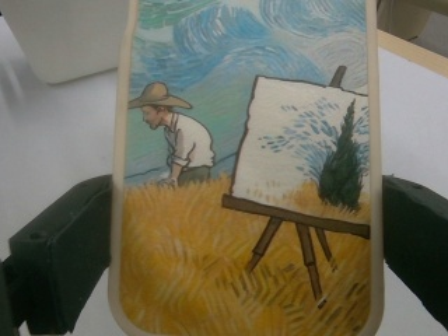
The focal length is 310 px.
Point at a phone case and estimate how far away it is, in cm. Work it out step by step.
Pixel: (248, 255)
Endpoints: (115, 167), (380, 167)
Size in the image = 380 - 115 = 265 px
Actual size: about 6.9 cm
Distance from the camera = focal length * actual size / size in the image = 310 * 6.9 / 265 = 8.1 cm
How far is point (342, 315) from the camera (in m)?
0.076
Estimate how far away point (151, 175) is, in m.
0.078
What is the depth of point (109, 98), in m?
0.300
